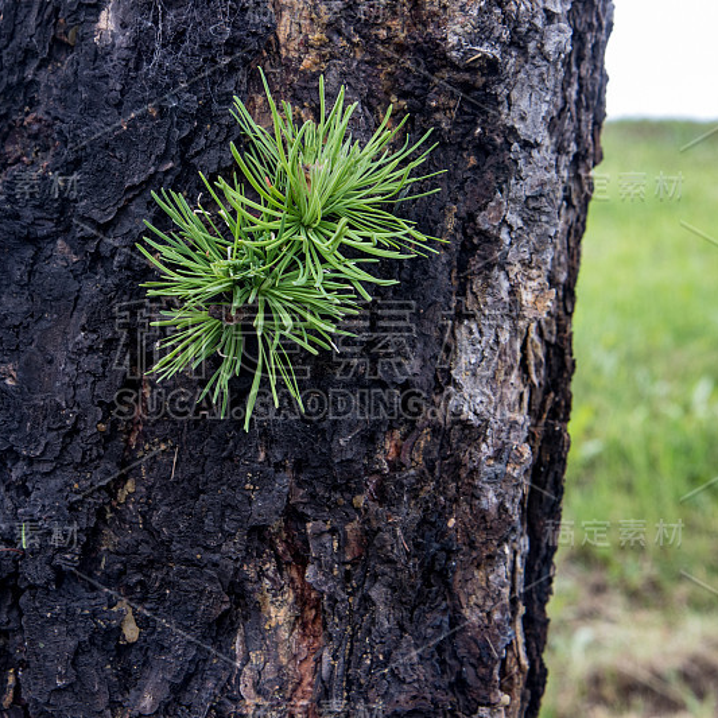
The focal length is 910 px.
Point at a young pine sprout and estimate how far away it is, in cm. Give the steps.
Location: (283, 244)
Edge pixels: (165, 379), (388, 109)
Size in pixels = √((388 - 165)² + (379 - 109)²) = 350 px
Real size ≈ 12.0 cm
Depth = focal length · real size / size in pixels = 910 · 12.0 / 350 = 31.2 cm
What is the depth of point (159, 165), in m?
0.317
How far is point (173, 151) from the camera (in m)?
0.316
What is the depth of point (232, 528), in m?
0.334
